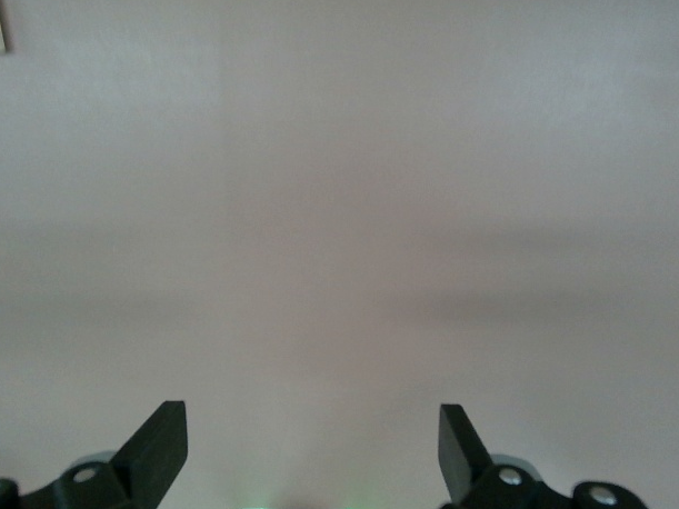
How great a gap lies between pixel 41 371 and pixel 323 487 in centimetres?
42.7

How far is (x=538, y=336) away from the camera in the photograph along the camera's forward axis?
57.2 cm

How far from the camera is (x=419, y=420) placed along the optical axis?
60.7cm

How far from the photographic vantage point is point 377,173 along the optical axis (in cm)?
51.1

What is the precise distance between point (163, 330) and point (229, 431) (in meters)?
0.175

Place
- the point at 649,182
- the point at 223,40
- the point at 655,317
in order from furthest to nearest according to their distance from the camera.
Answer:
1. the point at 655,317
2. the point at 649,182
3. the point at 223,40

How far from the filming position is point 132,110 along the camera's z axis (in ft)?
1.604

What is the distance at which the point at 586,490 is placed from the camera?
9.7cm

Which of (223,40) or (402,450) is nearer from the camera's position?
(223,40)

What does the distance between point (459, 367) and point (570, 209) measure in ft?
0.820

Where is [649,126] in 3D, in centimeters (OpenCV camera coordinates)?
(36.7, -15.2, 49.9)

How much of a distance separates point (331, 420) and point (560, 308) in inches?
13.68

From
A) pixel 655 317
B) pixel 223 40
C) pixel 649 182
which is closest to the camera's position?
pixel 223 40

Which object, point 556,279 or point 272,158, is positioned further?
point 556,279

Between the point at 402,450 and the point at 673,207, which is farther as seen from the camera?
the point at 402,450

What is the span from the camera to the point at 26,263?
0.538 metres

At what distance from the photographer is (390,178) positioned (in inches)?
20.18

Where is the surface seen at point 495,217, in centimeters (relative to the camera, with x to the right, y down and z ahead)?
(19.2, -4.6, 52.7)

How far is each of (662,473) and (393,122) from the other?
0.663m

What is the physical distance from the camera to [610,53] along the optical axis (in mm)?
477

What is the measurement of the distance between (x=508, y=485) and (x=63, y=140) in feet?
1.857

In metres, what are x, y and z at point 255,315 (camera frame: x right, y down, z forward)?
(-0.109, 0.079, 0.559)

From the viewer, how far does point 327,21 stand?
1.528ft
